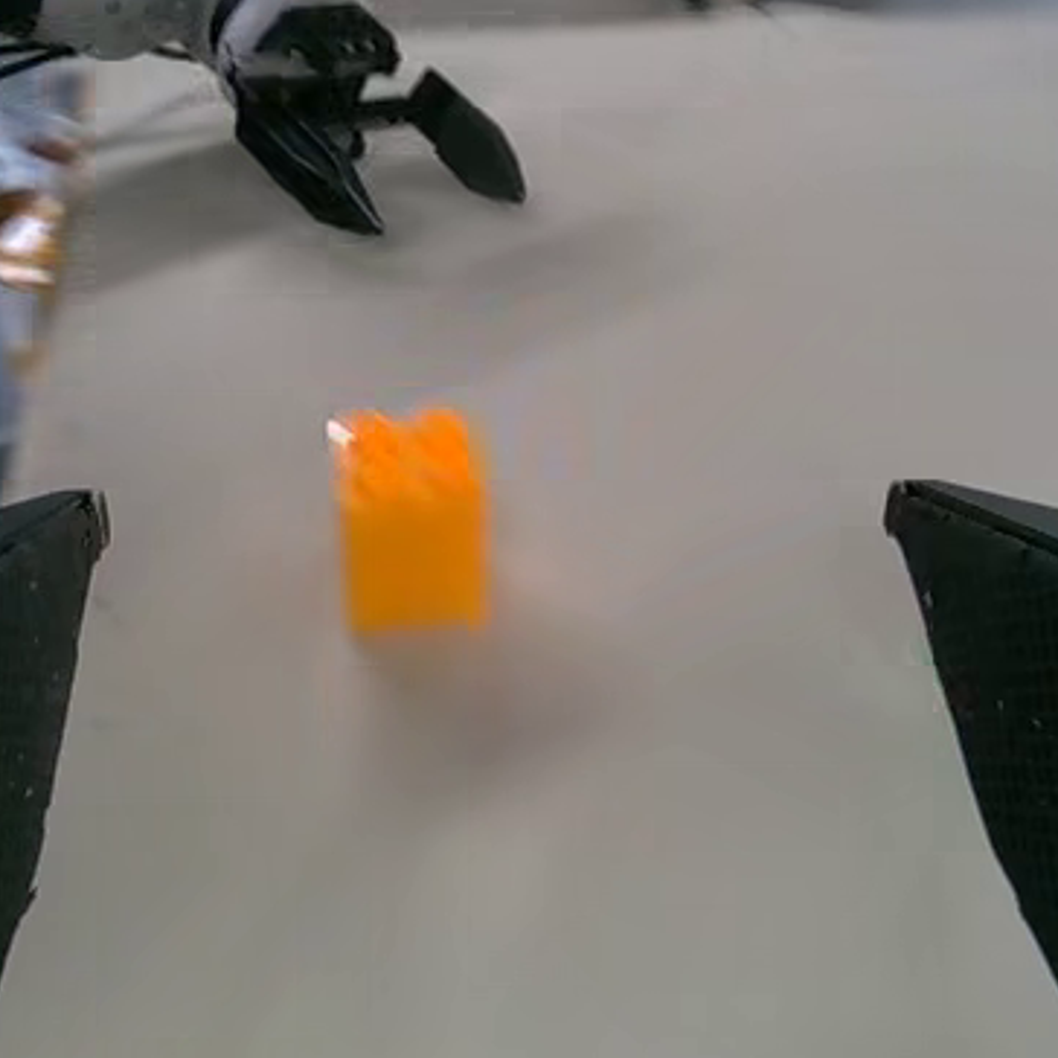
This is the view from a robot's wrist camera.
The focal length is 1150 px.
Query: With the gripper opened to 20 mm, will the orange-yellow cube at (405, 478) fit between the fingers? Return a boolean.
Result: False
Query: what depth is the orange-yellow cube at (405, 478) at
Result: Roughly 24.7 cm.
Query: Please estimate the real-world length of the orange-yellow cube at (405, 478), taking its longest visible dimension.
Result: I'd guess 4.7 cm.
